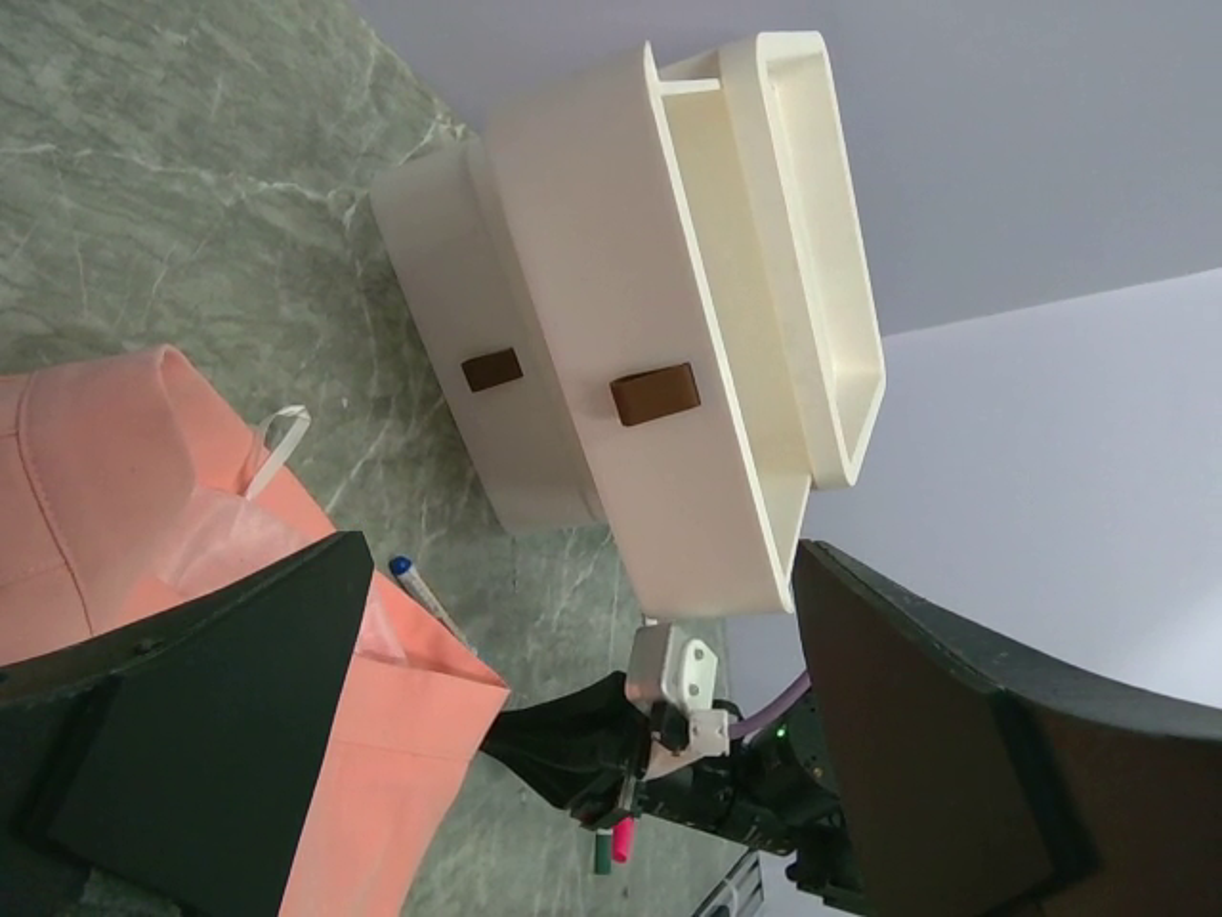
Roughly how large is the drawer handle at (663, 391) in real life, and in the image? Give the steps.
True span ≈ 3.6 cm
Endpoints: (617, 404), (696, 382)
Span in the image = sqrt((696 - 617)^2 + (404 - 382)^2) = 82 px
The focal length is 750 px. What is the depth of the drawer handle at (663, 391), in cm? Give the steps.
Distance from the camera = focal length * true span / span in the image = 750 * 3.6 / 82 = 32.9 cm
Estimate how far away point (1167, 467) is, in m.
0.937
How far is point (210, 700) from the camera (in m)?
0.091
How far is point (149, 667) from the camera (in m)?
0.081
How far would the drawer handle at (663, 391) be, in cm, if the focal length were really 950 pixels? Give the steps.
Distance from the camera = focal length * true span / span in the image = 950 * 3.6 / 82 = 41.7 cm
